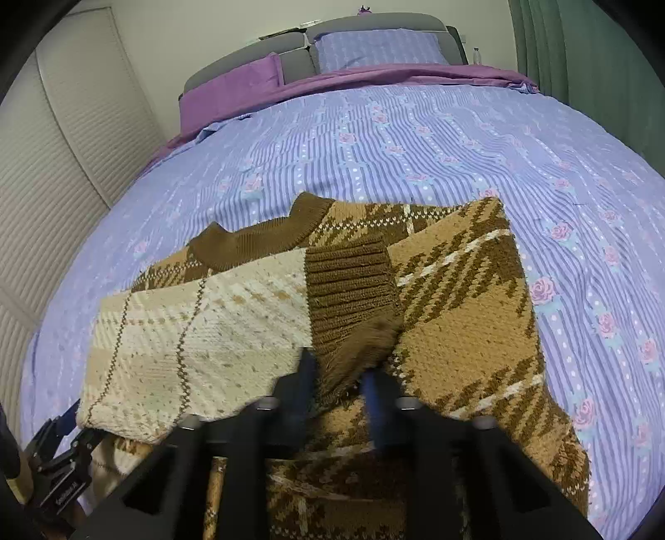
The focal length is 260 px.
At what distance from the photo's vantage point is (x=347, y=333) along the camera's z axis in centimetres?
11.7

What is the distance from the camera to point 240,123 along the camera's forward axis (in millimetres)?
576

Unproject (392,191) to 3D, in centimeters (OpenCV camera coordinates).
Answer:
(4.5, -7.1, 18.2)

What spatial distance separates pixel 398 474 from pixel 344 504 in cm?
2.7

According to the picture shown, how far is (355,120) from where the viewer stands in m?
0.32

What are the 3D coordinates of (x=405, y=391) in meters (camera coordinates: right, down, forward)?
(0.030, 0.045, 0.098)

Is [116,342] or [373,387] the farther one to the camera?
[116,342]

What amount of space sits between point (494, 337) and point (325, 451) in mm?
88

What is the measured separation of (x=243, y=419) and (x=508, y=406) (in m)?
0.10

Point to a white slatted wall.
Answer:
[54, 166]

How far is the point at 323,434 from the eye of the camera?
9.9 centimetres

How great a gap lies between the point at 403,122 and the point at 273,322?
30.5 cm

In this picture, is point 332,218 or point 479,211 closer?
point 479,211

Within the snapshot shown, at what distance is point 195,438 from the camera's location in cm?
6.0

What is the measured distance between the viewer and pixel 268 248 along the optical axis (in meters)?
0.18

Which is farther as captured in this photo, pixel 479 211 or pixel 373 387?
pixel 479 211

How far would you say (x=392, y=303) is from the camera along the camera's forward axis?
0.12 metres

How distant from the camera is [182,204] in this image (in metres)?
0.30
